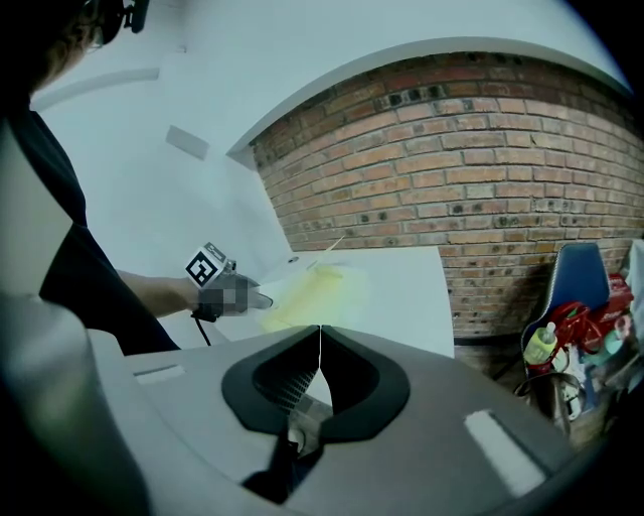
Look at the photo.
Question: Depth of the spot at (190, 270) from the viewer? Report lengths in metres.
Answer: 0.234

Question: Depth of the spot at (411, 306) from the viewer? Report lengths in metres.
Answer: 0.362

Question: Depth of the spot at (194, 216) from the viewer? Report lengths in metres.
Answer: 0.623

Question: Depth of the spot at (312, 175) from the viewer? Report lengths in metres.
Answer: 0.636

